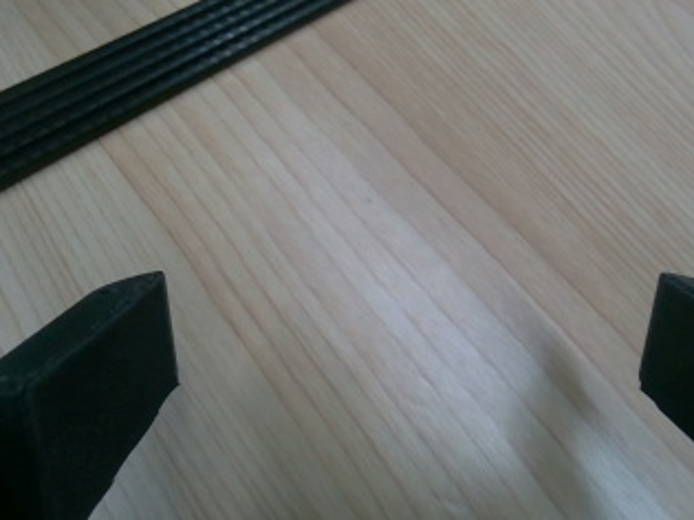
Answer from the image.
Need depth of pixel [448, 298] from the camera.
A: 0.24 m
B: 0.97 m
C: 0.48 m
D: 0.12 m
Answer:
D
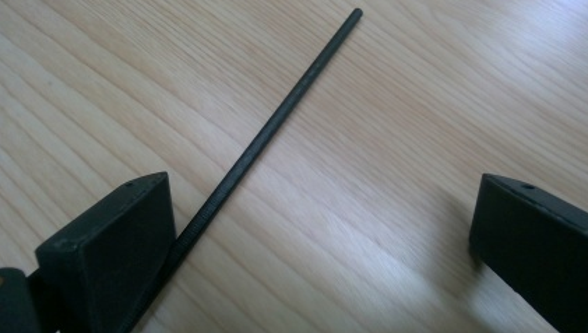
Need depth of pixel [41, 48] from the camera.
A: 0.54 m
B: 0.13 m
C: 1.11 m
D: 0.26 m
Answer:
B
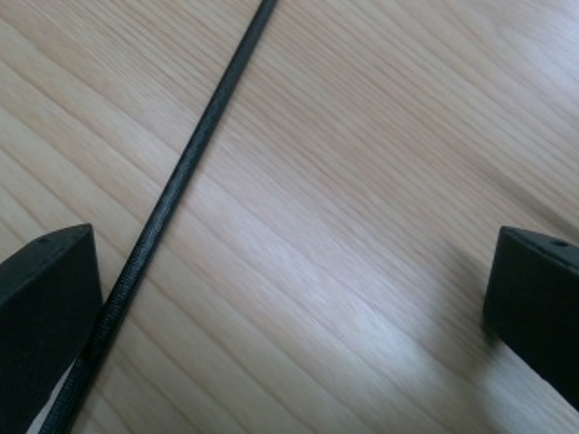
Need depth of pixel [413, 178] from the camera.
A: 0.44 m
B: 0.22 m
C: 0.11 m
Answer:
C
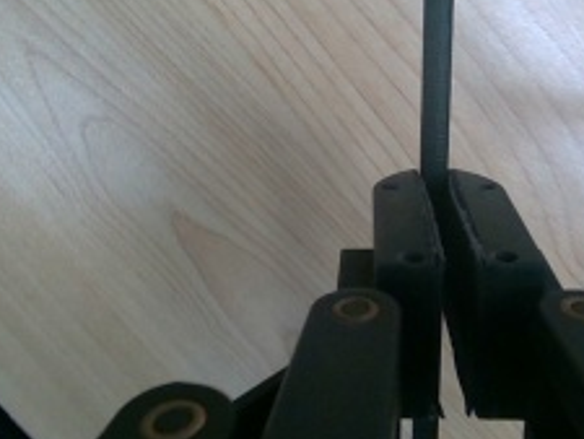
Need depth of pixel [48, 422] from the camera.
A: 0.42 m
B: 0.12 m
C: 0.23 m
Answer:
C
